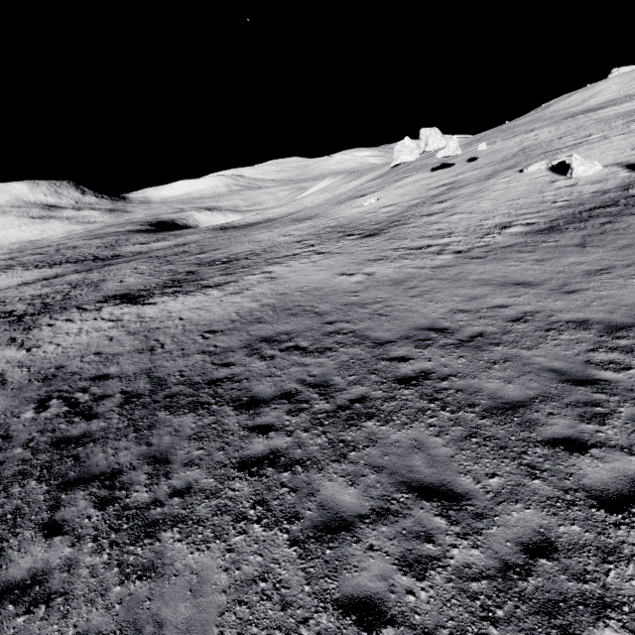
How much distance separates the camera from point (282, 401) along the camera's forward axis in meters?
8.24

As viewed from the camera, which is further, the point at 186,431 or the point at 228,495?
the point at 186,431

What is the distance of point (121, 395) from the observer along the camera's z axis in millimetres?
10375

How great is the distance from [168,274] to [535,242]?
1182 inches

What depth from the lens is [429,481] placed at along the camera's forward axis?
5.20 metres

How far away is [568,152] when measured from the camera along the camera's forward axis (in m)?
27.1

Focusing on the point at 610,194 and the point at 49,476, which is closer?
the point at 49,476

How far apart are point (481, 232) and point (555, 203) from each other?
4925 millimetres

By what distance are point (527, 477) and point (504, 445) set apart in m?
0.66

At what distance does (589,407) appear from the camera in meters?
5.83

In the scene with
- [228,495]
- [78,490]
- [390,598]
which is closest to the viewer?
[390,598]

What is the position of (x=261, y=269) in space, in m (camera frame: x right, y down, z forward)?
(-4.36, -3.74, 24.67)

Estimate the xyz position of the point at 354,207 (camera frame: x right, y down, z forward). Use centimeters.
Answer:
(478, -1407, 4075)

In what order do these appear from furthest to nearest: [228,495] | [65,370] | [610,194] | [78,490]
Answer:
1. [610,194]
2. [65,370]
3. [78,490]
4. [228,495]

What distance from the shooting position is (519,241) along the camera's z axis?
15.5 metres

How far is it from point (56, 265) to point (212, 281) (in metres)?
52.7

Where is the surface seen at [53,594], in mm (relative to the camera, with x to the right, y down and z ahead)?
(-3946, 4139, 4738)

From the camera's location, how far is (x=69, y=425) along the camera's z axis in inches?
364

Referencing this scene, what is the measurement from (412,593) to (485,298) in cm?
947

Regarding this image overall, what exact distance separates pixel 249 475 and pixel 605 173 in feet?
88.1

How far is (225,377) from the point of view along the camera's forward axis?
10086 mm

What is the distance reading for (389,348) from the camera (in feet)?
31.1

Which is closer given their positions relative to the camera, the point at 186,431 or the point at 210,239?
the point at 186,431
